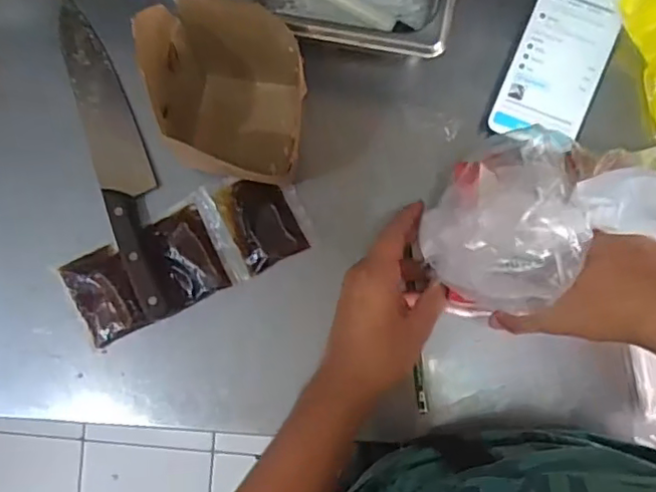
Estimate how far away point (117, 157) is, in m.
0.502
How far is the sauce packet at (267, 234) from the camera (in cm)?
51.2
